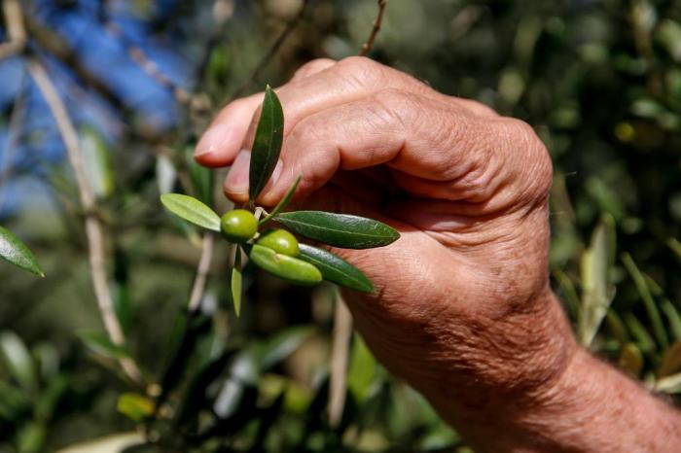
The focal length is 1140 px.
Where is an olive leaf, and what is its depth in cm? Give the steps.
Pixel: (340, 228)
Endpoints: (275, 219), (397, 238)
Apparent size = √((397 − 275)² + (238 − 219)²) = 123 px
Physical size ≈ 3.8 cm
Depth = focal length × physical size / apparent size = 1140 × 3.8 / 123 = 35.2 cm
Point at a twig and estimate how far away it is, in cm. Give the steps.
Pixel: (89, 213)
Endpoints: (33, 58), (135, 382)
Apparent size = √((135 − 33)² + (382 − 58)²) = 340 px
Physical size ≈ 16.5 cm
Depth = focal length × physical size / apparent size = 1140 × 16.5 / 340 = 55.3 cm
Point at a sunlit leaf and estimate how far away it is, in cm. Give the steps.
Pixel: (595, 281)
Endpoints: (587, 345), (606, 216)
Apparent size = √((606 − 587)² + (345 − 216)²) = 130 px
Physical size ≈ 6.0 cm
Depth = focal length × physical size / apparent size = 1140 × 6.0 / 130 = 52.6 cm
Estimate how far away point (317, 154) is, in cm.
37.0
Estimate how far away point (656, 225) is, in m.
0.616
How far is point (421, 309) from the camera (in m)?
0.410
